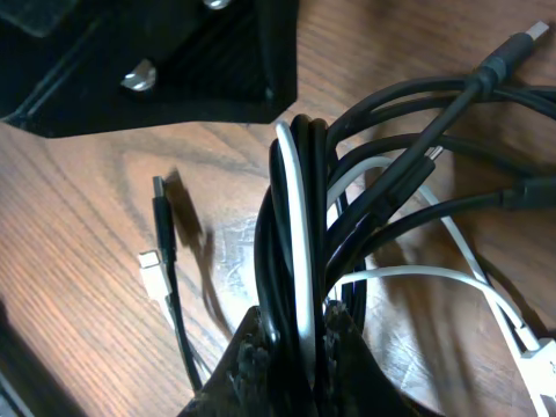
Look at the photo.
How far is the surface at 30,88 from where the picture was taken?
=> 6.1 centimetres
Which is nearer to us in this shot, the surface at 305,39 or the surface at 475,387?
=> the surface at 475,387
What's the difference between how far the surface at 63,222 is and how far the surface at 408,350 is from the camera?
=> 9.7 centimetres
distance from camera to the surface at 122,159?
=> 22.0 centimetres
